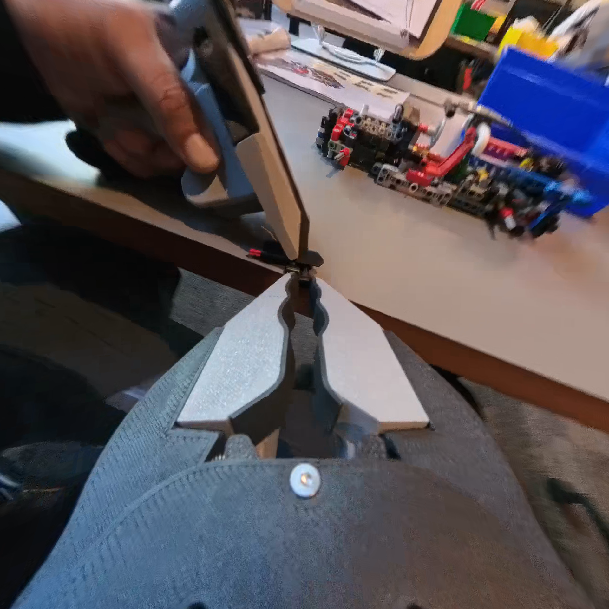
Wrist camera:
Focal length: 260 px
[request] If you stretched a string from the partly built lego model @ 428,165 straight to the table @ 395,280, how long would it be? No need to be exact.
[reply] approximately 15 cm
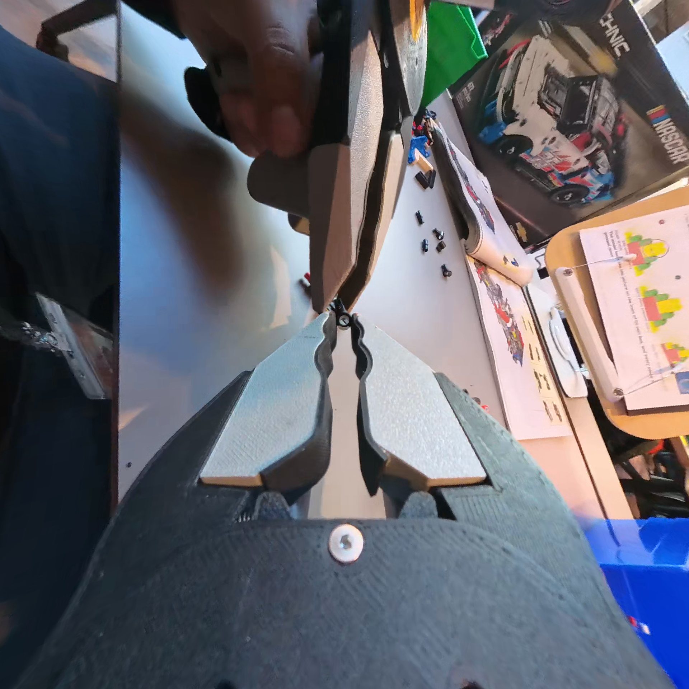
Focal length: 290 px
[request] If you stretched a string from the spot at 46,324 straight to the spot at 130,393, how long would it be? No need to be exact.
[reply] approximately 10 cm
